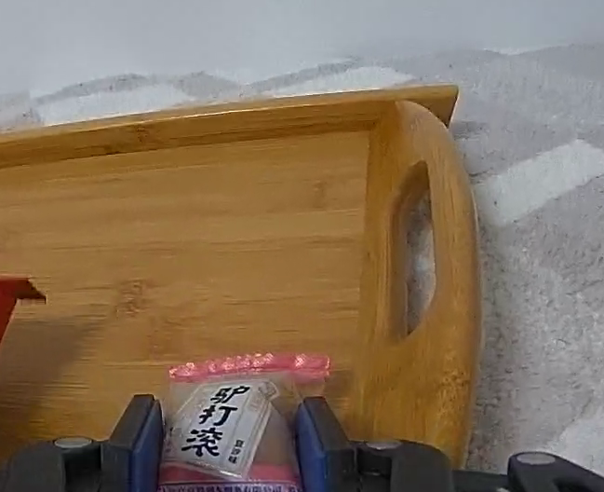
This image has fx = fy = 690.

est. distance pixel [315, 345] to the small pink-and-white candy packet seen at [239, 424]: 8cm
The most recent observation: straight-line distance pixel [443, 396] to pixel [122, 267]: 15cm
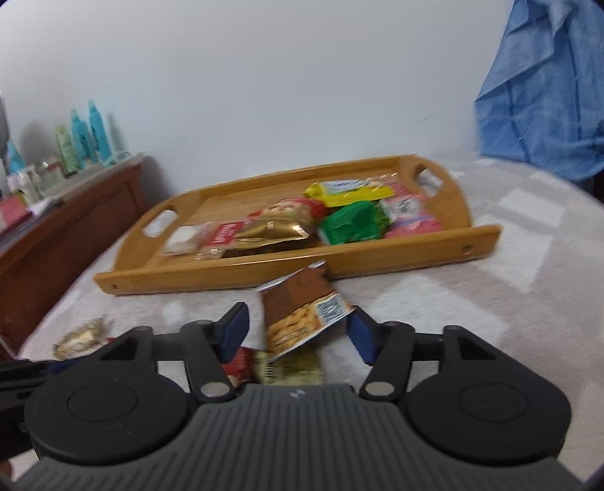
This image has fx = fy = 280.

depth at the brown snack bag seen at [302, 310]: 14cm
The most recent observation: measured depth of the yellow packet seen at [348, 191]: 27cm
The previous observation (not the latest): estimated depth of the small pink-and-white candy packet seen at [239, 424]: 14cm
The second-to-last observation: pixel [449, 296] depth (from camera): 17cm
